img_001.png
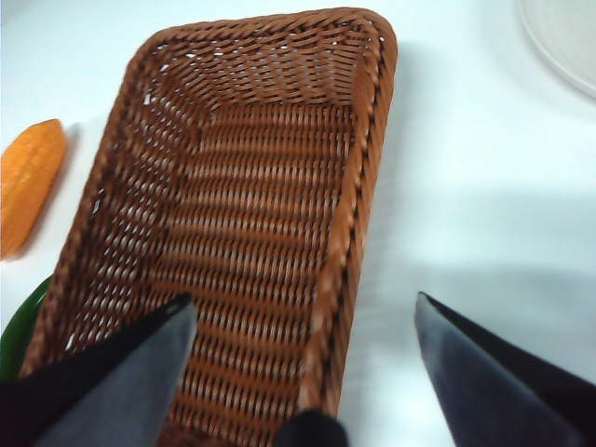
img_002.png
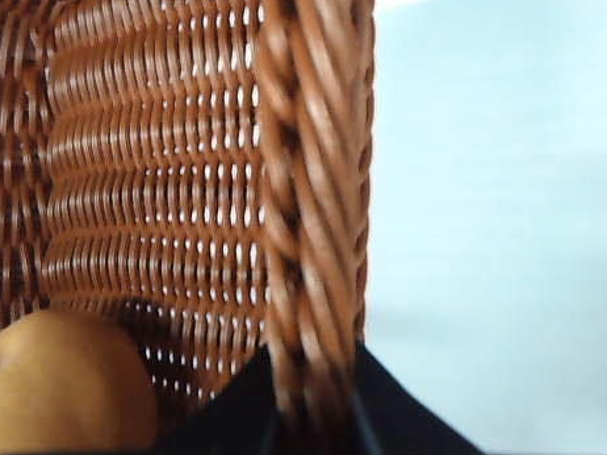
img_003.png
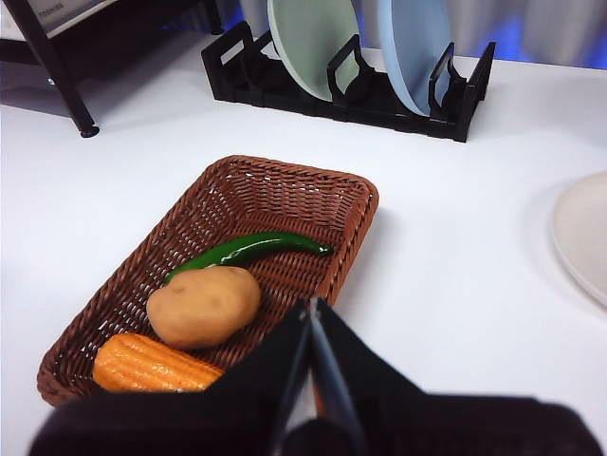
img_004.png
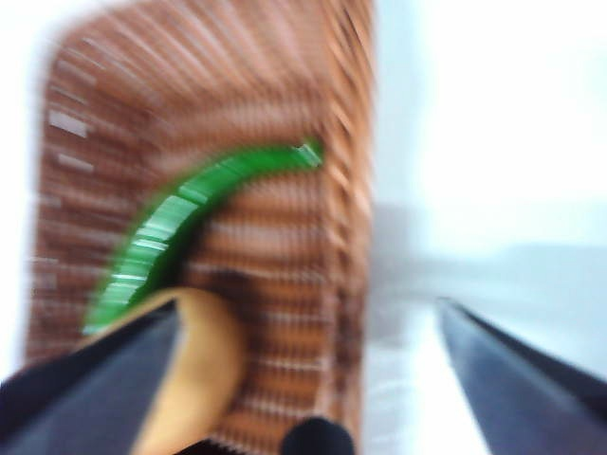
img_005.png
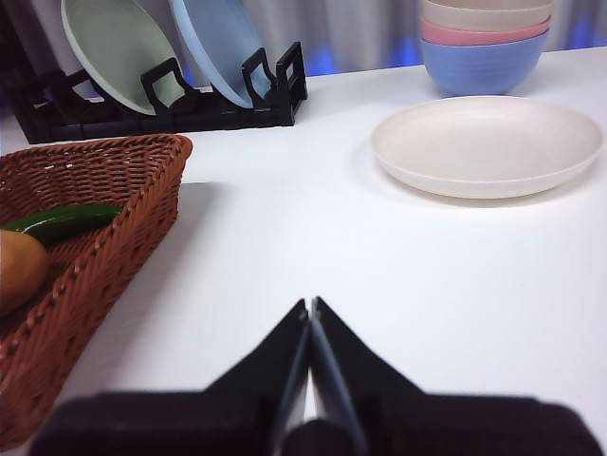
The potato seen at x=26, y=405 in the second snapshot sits 6.0 in from the camera.
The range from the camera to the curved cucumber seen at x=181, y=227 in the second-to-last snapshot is 8.9 in.
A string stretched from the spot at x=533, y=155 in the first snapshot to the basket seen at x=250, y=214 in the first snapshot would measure 7.3 in.
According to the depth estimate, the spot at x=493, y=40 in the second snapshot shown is 13.6 in from the camera.
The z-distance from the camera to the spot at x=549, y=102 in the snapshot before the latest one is 7.2 in.
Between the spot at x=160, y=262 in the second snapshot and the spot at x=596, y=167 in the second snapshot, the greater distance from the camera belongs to the spot at x=596, y=167 in the second snapshot.
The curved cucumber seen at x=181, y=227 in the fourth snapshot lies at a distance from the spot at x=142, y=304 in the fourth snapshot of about 1.7 in.
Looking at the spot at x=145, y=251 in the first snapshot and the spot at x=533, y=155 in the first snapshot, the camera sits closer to the spot at x=533, y=155 in the first snapshot.
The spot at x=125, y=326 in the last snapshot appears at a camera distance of 11.6 in.
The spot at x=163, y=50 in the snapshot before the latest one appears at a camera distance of 9.2 in.
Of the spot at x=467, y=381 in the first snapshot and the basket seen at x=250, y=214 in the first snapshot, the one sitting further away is the basket seen at x=250, y=214 in the first snapshot.
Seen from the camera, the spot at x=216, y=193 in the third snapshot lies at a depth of 18.8 in.
